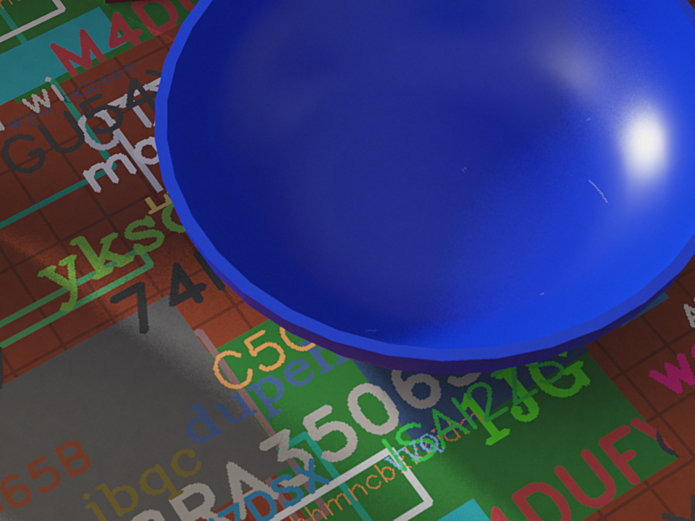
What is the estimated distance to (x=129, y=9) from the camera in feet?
1.60

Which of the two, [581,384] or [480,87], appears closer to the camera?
[581,384]

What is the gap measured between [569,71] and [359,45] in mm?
58

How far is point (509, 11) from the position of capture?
18.30 inches

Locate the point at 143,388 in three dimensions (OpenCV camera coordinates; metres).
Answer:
(-0.051, 0.032, 0.420)

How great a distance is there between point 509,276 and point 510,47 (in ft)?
0.23

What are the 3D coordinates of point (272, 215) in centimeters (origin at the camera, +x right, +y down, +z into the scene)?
(-2.0, -1.2, 43.8)

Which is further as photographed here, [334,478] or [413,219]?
[413,219]

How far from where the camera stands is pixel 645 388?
0.42 m

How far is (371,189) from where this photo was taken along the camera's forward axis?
0.45 metres

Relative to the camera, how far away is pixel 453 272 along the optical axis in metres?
0.43

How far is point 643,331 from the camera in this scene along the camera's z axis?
427 mm

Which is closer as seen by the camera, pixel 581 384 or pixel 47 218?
pixel 581 384

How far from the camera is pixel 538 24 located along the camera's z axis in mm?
463

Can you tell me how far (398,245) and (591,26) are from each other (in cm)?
8.2

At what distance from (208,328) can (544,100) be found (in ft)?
0.37

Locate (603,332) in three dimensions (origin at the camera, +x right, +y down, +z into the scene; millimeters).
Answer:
(59, 17, 387)

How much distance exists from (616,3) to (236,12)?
102 millimetres

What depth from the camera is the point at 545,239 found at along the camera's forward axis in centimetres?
43.7

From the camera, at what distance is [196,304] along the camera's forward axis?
17.04 inches

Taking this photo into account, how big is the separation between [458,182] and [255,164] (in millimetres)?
54
